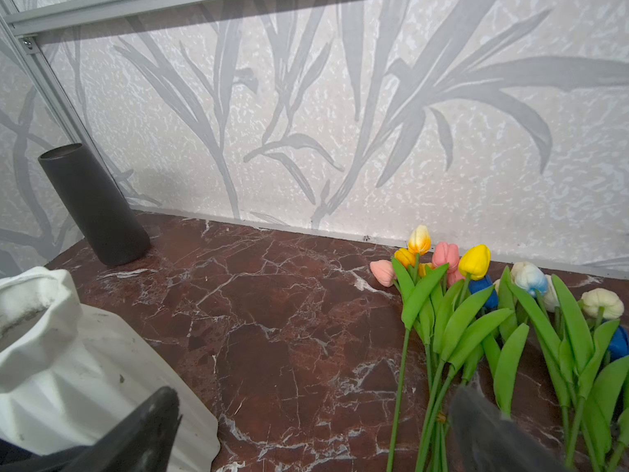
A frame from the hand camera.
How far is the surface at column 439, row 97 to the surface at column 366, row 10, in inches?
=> Close to 5.9 inches.
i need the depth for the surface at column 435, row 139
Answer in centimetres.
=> About 43.9 centimetres from the camera.
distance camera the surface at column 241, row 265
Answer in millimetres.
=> The camera is 526 millimetres from the surface at column 241, row 265.
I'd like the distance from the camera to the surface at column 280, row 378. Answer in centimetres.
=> It's 35.4 centimetres away.
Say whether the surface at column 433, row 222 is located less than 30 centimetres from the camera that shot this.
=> no
